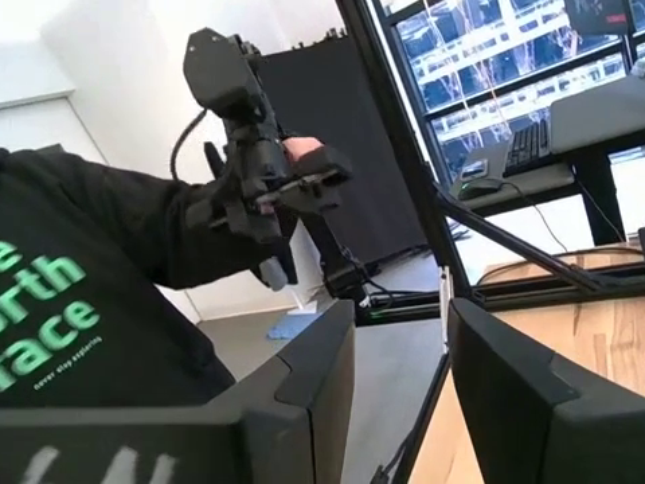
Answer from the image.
farther from viewpoint point 411,85 vs the person near 49,323: point 411,85
point 604,321 camera distance: 61.5 centimeters
direct distance point 129,96–the person near 49,323: 353.3 centimeters
point 129,96 camera distance: 352.0 centimeters
distance from camera to point 475,330: 8.3 centimeters
